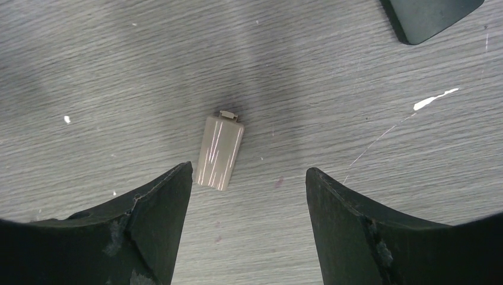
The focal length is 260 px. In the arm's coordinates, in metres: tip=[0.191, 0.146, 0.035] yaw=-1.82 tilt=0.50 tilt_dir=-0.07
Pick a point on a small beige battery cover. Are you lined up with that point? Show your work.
Small beige battery cover: pixel (224, 130)
Going straight down, the gripper lands at: (252, 153)
Offset right in the image ≈ -0.016 m
Offset up in the image ≈ 0.021 m
Image right, in the arm's axes = (cos(yaw), sin(yaw)) = (cos(-1.82), sin(-1.82)) = (-0.247, -0.969)
Image up, in the arm's axes = (-sin(yaw), cos(yaw)) = (0.969, -0.247)
Move = offset right * image right + offset up * image up = -0.016 * (-0.247, -0.969) + 0.021 * (0.969, -0.247) = (0.024, 0.010) m
Target = tip + move = (0.191, 0.146) + (0.024, 0.010) = (0.215, 0.156) m
Length of the move = sqrt(0.024^2 + 0.010^2) = 0.026 m
Lined up (within 0.02 m)? 0.026 >= 0.02, so no
